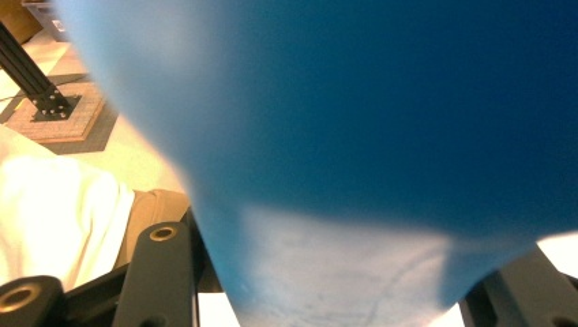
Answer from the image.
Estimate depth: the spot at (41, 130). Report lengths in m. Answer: Approximately 1.344 meters.
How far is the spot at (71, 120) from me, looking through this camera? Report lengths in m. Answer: Depth: 1.377 meters.
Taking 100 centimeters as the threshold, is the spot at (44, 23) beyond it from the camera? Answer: yes
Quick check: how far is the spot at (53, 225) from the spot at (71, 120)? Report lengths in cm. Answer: Best guess: 132.9 centimeters.
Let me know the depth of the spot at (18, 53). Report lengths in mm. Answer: Around 1213 millimeters.
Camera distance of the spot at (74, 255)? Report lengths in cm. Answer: Roughly 31.4 centimeters from the viewpoint.
